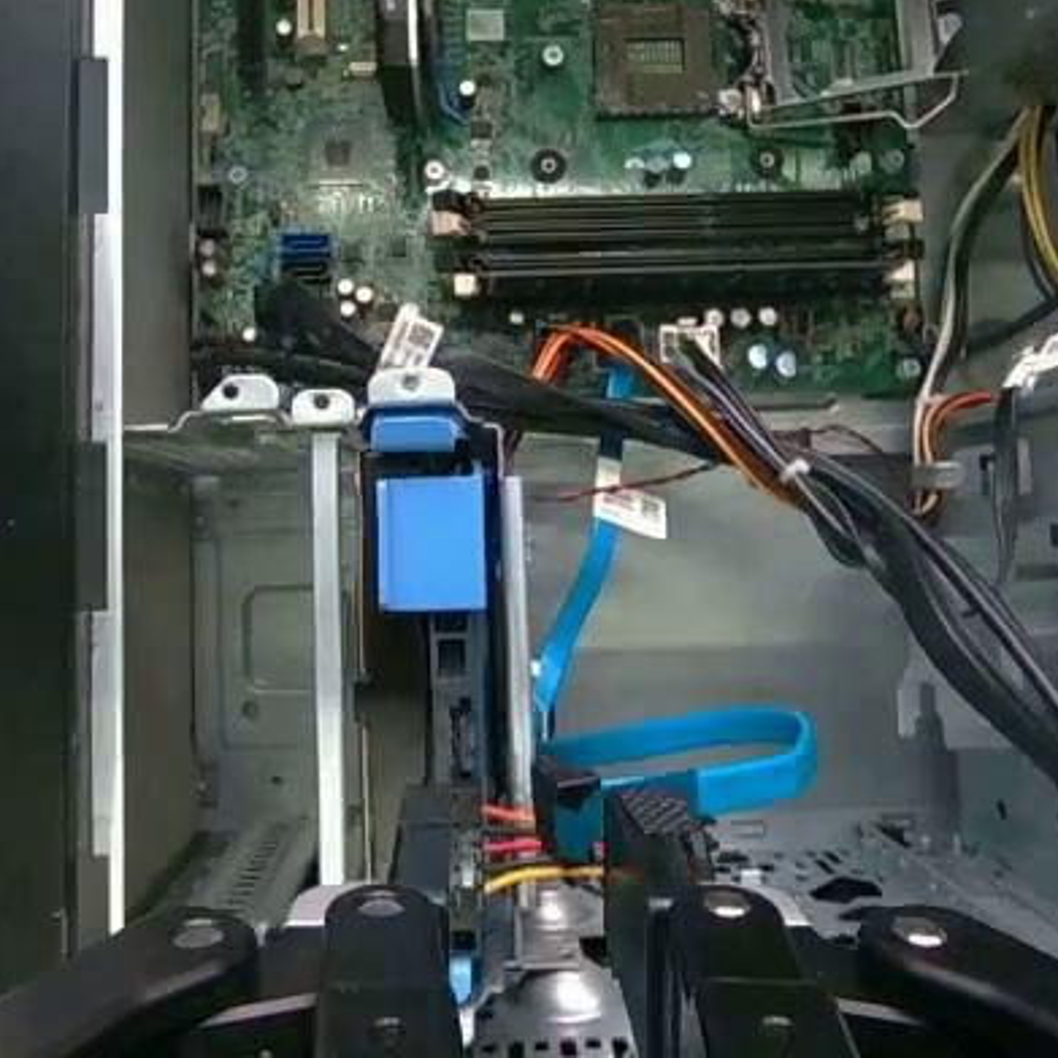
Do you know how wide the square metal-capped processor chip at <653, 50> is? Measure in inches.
It's about 1.7 in across.

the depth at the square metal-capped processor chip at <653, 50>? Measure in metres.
That's 0.375 m.

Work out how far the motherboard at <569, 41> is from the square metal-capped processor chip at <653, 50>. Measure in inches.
My estimate is 1.2 in.

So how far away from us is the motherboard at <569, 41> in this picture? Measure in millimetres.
Around 377 mm.

